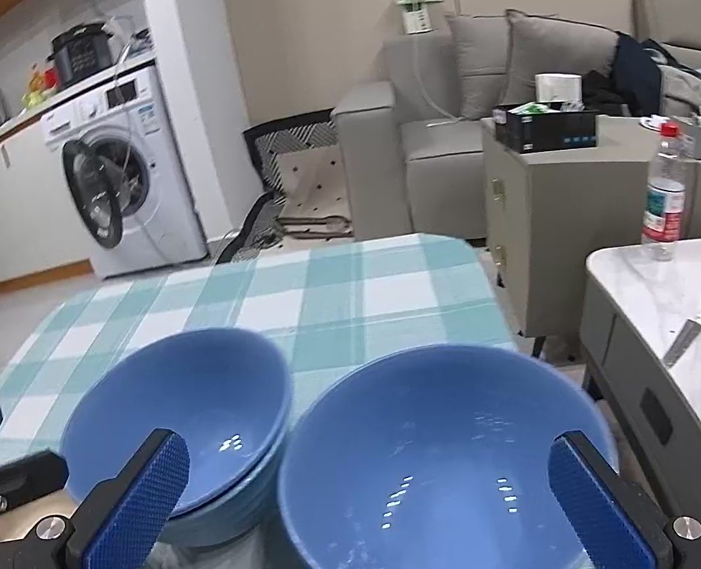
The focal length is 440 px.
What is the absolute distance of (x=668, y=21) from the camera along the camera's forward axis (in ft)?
4.464

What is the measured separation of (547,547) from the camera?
0.175m

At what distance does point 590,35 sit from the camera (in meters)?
1.181

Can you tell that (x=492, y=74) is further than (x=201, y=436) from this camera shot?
Yes

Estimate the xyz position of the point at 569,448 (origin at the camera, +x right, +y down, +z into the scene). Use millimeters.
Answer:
(53, 40, 93)

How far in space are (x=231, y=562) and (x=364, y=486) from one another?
0.110 meters

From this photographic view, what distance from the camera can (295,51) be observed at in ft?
5.984

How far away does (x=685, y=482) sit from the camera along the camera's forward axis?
35.4cm

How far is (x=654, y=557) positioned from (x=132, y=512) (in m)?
0.102

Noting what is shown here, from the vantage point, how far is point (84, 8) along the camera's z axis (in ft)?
5.637

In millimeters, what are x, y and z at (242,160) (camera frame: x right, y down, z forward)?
(-490, -562, 1897)

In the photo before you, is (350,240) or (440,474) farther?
(350,240)

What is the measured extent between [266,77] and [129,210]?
87.8cm

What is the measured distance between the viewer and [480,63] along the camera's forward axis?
4.911 feet

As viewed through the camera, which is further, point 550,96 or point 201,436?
point 550,96

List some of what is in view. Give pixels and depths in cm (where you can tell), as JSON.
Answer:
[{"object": "water bottle", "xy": [664, 193]}, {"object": "single blue bowl", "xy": [440, 475], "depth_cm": 25.2}, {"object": "small knife", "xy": [695, 330], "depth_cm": 43.9}]

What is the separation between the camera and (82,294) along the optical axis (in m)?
0.665

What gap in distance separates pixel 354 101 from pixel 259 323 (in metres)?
1.131
